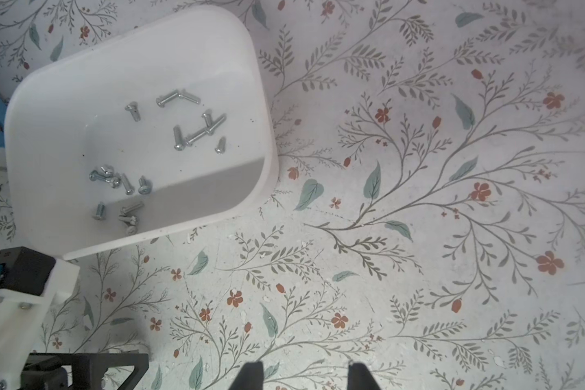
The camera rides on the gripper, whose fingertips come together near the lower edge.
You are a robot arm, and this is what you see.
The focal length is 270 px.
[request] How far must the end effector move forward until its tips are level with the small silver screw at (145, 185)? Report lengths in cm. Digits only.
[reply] 21.3
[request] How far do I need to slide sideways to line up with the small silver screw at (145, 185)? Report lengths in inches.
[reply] 6.7 to the left
